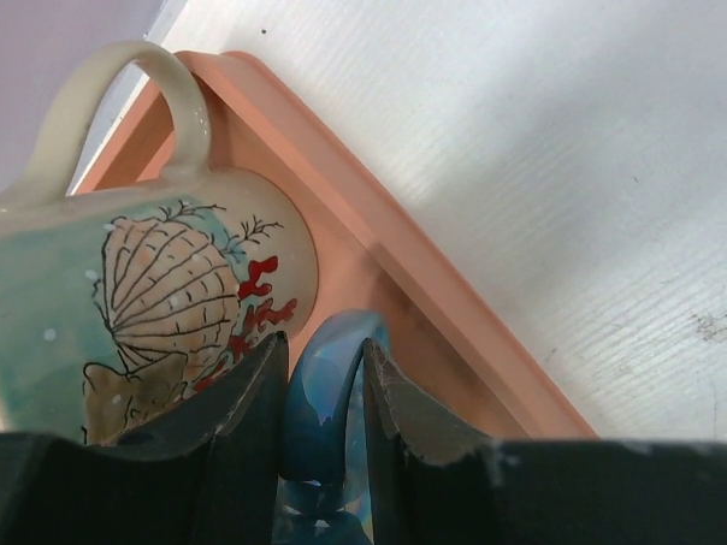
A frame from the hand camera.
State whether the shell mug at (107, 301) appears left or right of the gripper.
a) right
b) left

b)

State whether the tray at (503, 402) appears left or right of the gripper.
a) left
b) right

b)

